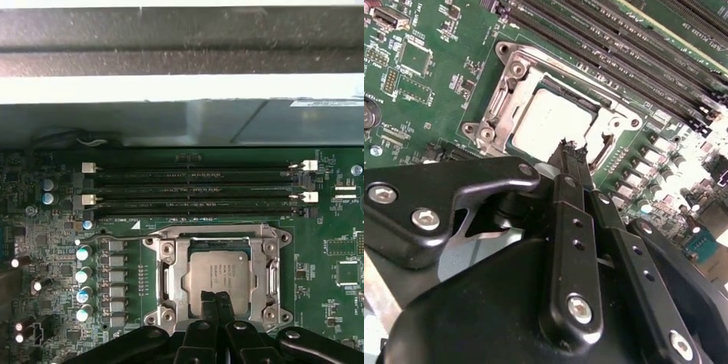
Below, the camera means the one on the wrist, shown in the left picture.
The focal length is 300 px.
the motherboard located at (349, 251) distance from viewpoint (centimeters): 20.4
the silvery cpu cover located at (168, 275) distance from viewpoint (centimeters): 20.1
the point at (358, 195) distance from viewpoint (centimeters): 20.5
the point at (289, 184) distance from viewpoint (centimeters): 20.2
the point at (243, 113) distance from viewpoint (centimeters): 11.8
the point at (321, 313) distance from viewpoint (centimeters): 20.4
